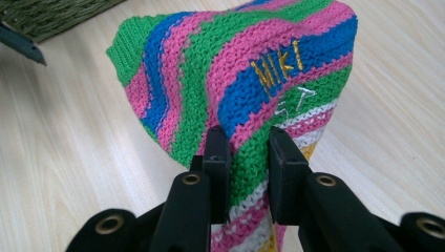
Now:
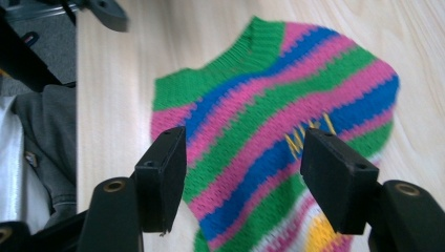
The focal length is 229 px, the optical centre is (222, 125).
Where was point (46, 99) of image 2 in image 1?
out of view
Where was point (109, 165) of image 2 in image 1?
[15, 210]
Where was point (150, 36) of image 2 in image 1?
[25, 111]
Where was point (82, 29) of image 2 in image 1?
out of view
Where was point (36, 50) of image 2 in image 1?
out of view
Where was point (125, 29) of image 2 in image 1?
out of view
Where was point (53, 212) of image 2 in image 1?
out of view
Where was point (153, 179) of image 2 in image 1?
on the gripper
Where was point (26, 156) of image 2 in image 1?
out of view
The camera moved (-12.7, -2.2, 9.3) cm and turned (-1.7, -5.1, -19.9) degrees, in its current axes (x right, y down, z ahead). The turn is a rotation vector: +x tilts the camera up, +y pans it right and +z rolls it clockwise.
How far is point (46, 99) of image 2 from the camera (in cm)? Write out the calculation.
Match in image 1: out of view, so can't triangulate
Depth by eye ≈ 28.2 cm
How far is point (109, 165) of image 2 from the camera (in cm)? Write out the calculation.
Match in image 1: (15, 210)
Lens distortion: small
Corrected for the turn = (15, 210) rotated by (1.7, 5.1, 19.9) degrees = (36, 131)
Shift in x = 36 - 109 = -73 px
Pixels from centre = 36 - 222 = -186 px
Depth = (focal length × move right - pixels from centre × move ahead) / shift = (229 × (-12.7) - (-186) × 9.3) / (-73) = (-2908.3 - (-1729.8)) / (-73) = -1178.5 / (-73) = 16.1 cm
